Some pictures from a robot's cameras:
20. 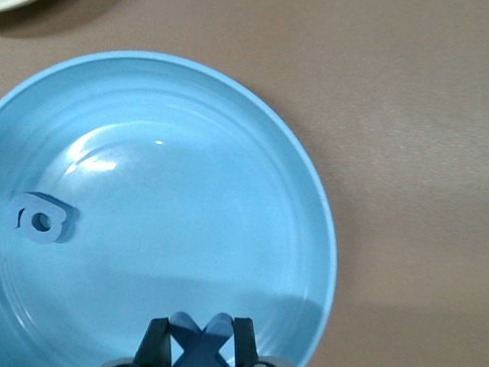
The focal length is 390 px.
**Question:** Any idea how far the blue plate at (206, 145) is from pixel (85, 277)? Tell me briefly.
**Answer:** 10.0cm

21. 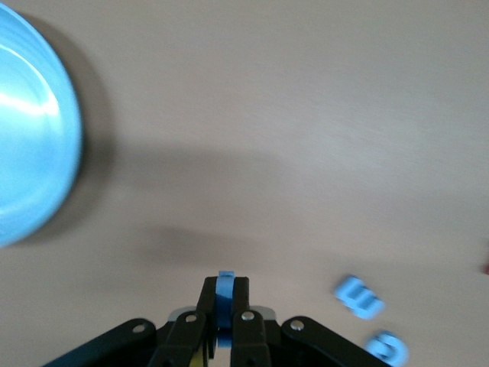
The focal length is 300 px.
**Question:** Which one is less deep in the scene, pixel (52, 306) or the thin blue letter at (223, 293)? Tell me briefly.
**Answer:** the thin blue letter at (223, 293)

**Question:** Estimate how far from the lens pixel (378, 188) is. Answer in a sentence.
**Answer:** It's 25.3cm away.

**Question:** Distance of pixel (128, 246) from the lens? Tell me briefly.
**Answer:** About 26.3cm.

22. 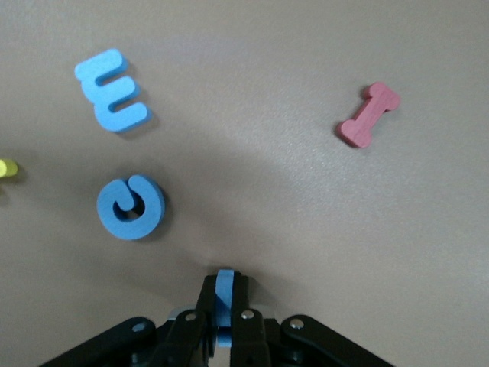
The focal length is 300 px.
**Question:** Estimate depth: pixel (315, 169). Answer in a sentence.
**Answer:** The depth is 15.5cm.

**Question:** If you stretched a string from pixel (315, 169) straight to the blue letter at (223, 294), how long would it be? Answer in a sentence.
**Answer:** It comes to 7.8cm.

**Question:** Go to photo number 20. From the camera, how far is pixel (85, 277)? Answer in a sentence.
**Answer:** The depth is 21.2cm.

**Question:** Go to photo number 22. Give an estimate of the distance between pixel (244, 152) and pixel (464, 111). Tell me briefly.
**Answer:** Around 11.9cm, point to point.

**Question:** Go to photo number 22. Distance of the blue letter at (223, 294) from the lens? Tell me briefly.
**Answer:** 13.9cm or so.

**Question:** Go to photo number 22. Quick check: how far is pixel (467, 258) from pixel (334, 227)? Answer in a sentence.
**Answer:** I get 7.8cm.

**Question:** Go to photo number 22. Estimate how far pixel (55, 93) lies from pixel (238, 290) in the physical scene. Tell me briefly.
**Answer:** 13.4cm

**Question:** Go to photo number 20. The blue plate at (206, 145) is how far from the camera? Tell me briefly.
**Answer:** Maybe 20.3cm.

